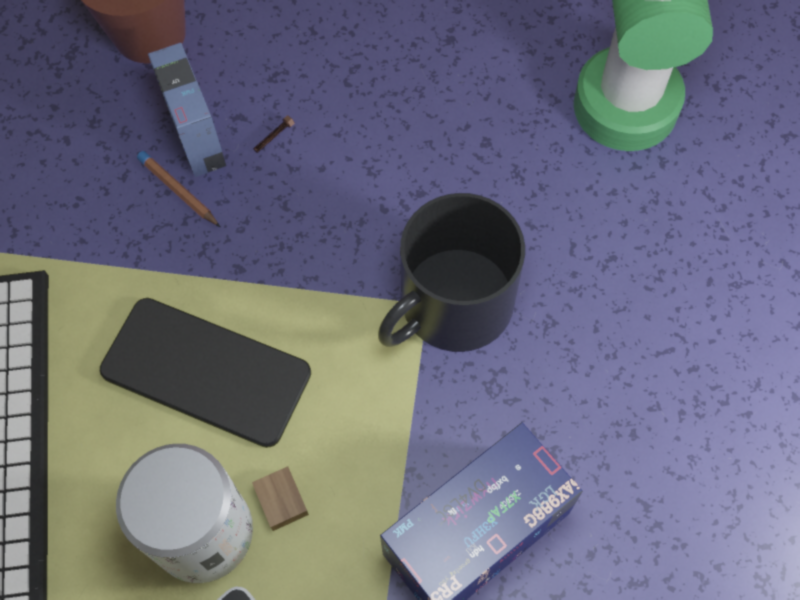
Distance from the block @ [280, 498] to pixel [261, 106]? Round it. Answer in a sentence.
=> They're about 14 inches apart.
Estimate the camera's range to the phone @ [206, 372]. Round it. Answer in a sentence.
=> It's 32 inches away.
Compute the depth of the bolt @ [274, 133] in camera coordinates. Round it. Tell me briefly.
=> Looks like 36 inches.
